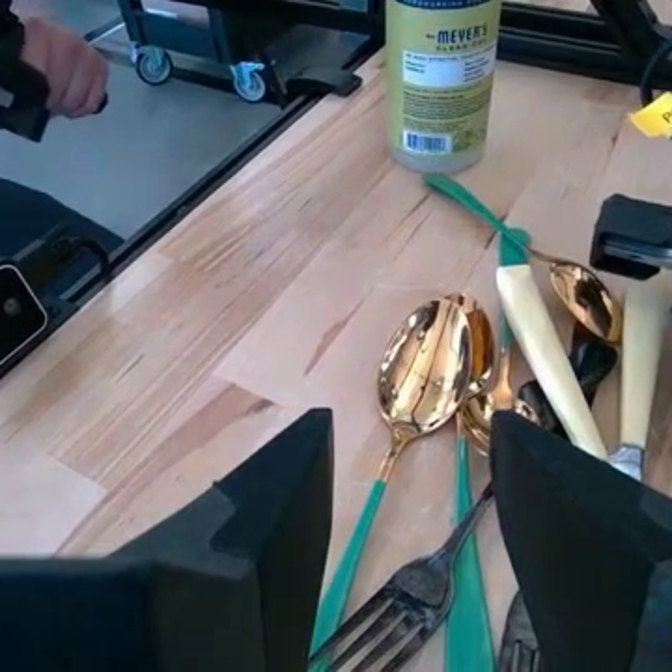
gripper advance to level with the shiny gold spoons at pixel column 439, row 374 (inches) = 6.1
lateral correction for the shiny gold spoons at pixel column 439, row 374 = right
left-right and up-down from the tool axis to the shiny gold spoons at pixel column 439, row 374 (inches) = 1.0 to the right / 2.3 down
